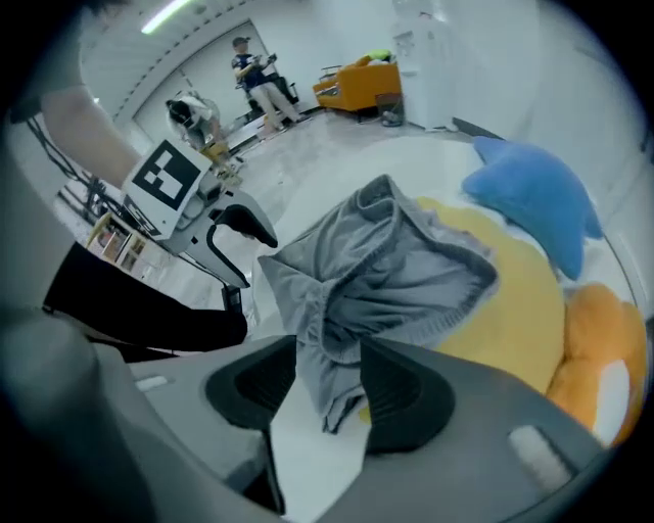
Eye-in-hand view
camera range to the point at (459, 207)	20.0 cm
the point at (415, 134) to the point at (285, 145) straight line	132.1 cm
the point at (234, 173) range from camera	119.4 cm
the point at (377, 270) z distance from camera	17.4 cm
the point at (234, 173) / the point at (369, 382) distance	167.8 cm
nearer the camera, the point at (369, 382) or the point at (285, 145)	the point at (369, 382)
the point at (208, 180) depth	12.7 cm
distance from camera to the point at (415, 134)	84.8 cm
